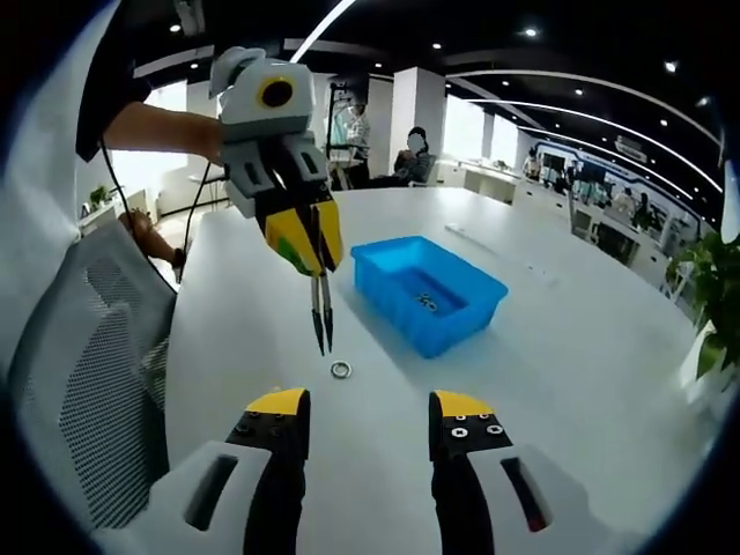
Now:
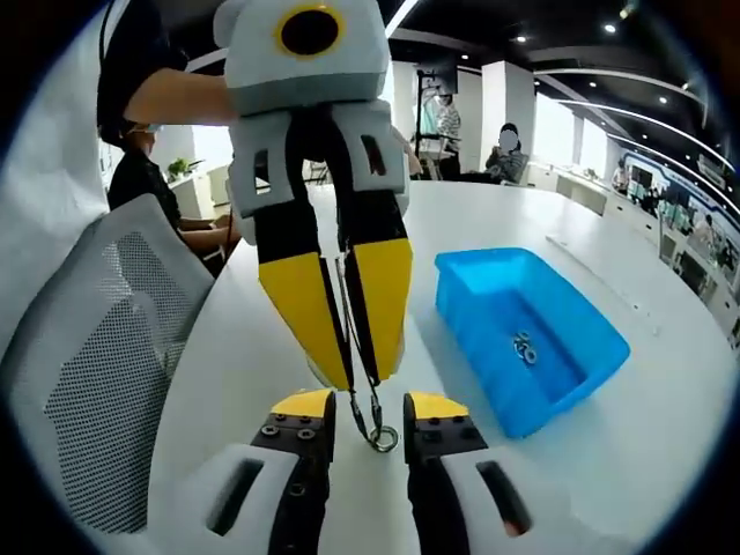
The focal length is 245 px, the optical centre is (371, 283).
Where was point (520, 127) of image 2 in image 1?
[429, 129]
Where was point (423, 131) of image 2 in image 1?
[333, 142]
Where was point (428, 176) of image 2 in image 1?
[338, 185]
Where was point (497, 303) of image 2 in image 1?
[402, 278]
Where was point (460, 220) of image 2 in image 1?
[369, 222]
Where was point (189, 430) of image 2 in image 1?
[192, 405]
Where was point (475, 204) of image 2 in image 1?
[382, 207]
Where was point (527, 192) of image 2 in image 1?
[434, 191]
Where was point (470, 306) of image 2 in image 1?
[378, 277]
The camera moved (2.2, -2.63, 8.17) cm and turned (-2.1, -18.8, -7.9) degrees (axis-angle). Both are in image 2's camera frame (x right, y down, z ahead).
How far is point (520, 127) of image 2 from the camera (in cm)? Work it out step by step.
Match in image 1: (429, 129)
Lens distortion: too large to triangulate
Estimated depth ≈ 288.7 cm
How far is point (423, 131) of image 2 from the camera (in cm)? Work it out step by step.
Match in image 1: (333, 142)
Lens distortion: too large to triangulate
Estimated depth ≈ 161.8 cm
